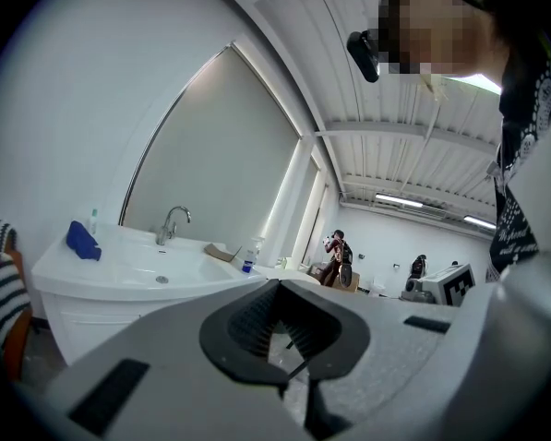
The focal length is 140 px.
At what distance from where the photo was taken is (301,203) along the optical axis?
2630 mm

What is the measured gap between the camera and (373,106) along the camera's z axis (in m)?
1.28

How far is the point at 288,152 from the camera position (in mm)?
1913

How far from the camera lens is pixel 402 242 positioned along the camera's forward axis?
3.36 m

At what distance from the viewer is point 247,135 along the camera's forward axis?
1272 mm

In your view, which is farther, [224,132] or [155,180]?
[224,132]

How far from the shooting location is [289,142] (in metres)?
1.86

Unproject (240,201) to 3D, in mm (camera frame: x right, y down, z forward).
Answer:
(-377, -202, 1454)

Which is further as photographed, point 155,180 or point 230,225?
point 230,225

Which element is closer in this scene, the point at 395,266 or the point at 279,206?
the point at 279,206

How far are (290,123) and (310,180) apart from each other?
125.2 cm

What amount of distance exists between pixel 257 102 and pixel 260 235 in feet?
5.38

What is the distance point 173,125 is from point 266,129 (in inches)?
40.65

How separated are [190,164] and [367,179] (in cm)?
373.5

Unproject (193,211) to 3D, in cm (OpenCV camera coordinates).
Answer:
(-68.1, -6.7, 105.8)

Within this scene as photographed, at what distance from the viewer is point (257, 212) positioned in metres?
1.72

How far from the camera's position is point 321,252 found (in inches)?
148.75
